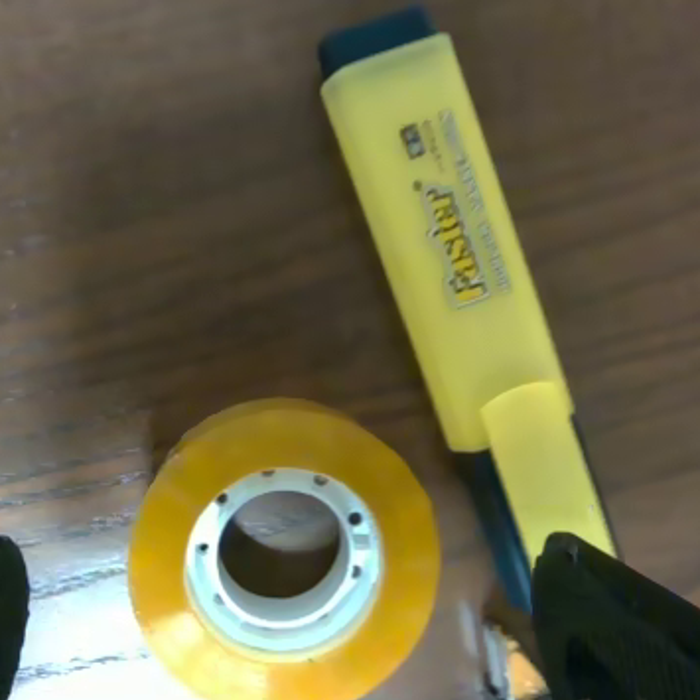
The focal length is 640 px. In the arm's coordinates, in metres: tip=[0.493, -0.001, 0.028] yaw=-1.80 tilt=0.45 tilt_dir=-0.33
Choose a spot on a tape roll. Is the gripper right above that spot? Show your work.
Tape roll: at (263, 651)
Spot straight below the gripper: (263, 526)
Gap right in the image: about -0.001 m
Gap up in the image: about -0.018 m
Image right, in the arm's axes = (cos(yaw), sin(yaw)) = (cos(-1.80), sin(-1.80)) = (-0.227, -0.974)
Image up, in the arm's axes = (-sin(yaw), cos(yaw)) = (0.974, -0.227)
Move = gap right * image right + gap up * image up = -0.001 * (-0.227, -0.974) + (-0.018) * (0.974, -0.227) = (-0.017, 0.005) m
New position = tip + move = (0.493, -0.001) + (-0.017, 0.005) = (0.476, 0.004) m
Distance to move = sqrt((-0.017)^2 + 0.005^2) = 0.018 m
Lined up (within 0.02 m)? 0.018 < 0.02, so yes
